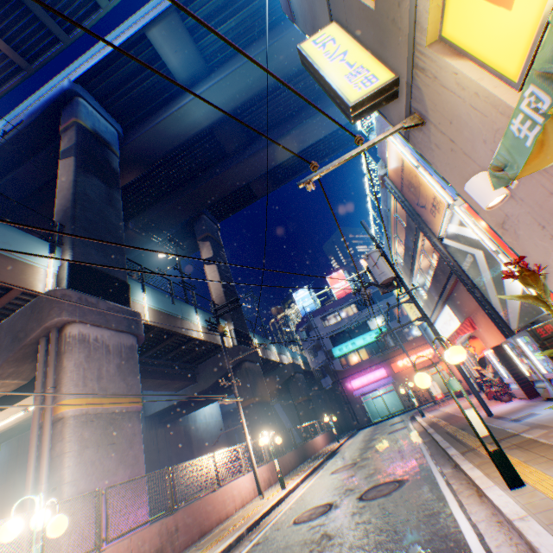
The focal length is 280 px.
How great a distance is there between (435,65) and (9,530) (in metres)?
9.34

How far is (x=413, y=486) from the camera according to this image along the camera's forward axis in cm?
683

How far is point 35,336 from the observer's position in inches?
390

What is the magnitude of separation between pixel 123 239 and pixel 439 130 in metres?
15.7

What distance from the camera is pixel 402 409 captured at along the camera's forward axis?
32719 mm

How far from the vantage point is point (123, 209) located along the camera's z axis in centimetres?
2797

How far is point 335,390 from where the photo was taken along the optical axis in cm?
3594

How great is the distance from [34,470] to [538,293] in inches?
491

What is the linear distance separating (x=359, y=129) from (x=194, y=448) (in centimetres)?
2962

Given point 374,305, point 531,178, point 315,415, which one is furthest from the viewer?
point 374,305

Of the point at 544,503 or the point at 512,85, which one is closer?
the point at 512,85

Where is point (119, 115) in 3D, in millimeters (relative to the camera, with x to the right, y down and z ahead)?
(-12000, -12330, 21156)

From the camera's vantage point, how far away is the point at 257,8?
18.7 m

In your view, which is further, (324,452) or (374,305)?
(374,305)

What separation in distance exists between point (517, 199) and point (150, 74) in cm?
2430

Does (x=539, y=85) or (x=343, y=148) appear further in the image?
(x=343, y=148)

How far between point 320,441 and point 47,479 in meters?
21.6

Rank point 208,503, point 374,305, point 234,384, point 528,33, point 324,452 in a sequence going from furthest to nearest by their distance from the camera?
point 374,305 → point 324,452 → point 234,384 → point 208,503 → point 528,33

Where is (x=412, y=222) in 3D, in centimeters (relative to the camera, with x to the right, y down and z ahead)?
(740, -294, 1503)

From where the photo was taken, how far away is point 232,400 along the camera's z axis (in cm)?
1365

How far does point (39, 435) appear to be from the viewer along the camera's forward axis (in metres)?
8.59

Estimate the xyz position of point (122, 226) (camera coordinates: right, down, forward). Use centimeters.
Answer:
(-890, -287, 1595)

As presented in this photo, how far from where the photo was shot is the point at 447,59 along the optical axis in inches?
137
